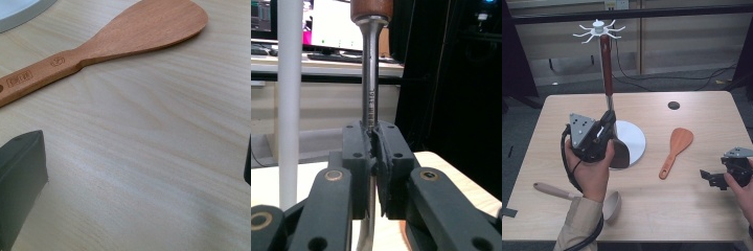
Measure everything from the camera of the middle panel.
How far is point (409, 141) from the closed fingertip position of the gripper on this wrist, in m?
1.48

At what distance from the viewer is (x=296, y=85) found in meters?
0.18

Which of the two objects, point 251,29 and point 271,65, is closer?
point 271,65

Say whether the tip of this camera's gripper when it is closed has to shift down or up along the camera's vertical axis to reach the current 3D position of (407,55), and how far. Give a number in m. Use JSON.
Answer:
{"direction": "up", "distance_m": 0.397}

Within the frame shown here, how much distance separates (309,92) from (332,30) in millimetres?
504

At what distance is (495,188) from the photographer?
1.27 meters

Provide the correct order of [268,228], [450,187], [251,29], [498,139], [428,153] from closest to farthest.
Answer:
[268,228]
[450,187]
[428,153]
[498,139]
[251,29]

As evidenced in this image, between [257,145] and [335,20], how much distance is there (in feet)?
3.64

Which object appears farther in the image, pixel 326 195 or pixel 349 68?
pixel 349 68

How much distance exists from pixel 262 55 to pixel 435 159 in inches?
49.08

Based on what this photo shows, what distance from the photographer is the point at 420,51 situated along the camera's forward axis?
131.8cm

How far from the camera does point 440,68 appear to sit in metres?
1.35

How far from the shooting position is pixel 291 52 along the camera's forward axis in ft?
0.55

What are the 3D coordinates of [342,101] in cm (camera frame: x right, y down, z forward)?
(-24.9, -17.1, 162.3)

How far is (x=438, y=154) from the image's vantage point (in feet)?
5.22

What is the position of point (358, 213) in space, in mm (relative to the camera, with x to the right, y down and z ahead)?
(-7, 33, 83)

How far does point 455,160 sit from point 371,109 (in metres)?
1.48

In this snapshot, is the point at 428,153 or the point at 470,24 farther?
the point at 470,24

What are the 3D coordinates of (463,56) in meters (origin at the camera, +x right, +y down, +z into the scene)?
(0.496, -0.395, 1.374)

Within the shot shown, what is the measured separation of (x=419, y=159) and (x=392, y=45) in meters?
1.61

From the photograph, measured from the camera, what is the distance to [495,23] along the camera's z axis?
1220mm

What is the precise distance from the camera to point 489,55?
1255 millimetres

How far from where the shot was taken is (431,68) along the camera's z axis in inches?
54.43

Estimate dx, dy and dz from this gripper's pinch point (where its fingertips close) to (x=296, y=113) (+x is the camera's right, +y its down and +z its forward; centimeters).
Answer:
(-6.5, -1.7, 7.6)

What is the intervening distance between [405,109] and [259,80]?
33.97 inches

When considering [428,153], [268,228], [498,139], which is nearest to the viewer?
[268,228]

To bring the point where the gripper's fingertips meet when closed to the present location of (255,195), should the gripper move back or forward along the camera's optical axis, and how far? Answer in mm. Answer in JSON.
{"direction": "forward", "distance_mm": 297}
